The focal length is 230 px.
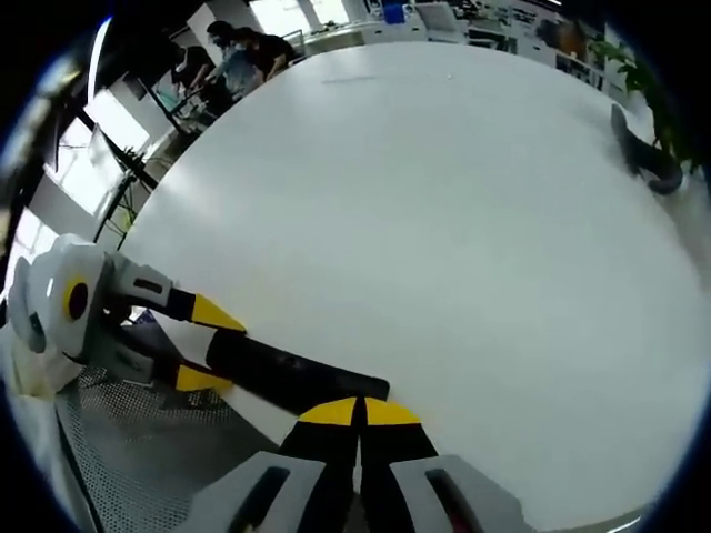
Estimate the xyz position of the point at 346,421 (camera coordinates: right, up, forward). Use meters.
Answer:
(-0.004, -0.051, 0.078)

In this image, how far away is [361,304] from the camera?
163mm

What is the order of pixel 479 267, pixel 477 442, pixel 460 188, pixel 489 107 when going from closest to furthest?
pixel 477 442 < pixel 479 267 < pixel 460 188 < pixel 489 107

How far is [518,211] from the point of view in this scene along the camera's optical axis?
0.516 ft

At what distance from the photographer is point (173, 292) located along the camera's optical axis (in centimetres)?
12.5

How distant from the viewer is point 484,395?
0.118m

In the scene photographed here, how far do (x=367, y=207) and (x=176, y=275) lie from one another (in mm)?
260

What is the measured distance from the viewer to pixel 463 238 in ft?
0.531

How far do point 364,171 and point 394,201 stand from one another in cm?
5.5

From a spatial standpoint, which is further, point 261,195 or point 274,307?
point 261,195

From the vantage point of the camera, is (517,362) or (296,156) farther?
(296,156)

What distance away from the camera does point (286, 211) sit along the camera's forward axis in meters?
0.222

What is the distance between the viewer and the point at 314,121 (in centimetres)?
29.5

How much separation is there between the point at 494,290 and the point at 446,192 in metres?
0.095

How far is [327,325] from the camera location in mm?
164

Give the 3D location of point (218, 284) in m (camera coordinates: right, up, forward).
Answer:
(-0.142, 0.001, 0.211)

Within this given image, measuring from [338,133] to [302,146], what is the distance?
0.166ft

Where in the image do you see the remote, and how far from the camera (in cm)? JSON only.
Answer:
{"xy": [291, 372], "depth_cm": 14.2}
